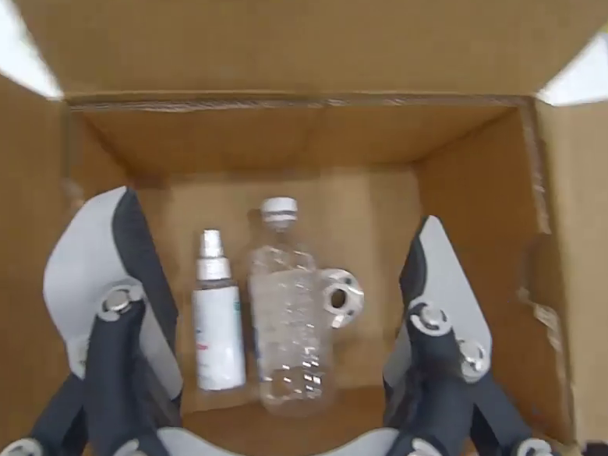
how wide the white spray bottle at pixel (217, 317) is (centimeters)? 4.0 cm wide.
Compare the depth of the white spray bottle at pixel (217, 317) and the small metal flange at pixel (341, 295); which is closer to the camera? The white spray bottle, I think.
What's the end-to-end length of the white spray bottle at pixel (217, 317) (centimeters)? Estimated 13.4 cm.
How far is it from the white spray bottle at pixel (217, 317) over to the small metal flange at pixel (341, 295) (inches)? Estimated: 4.7 in.
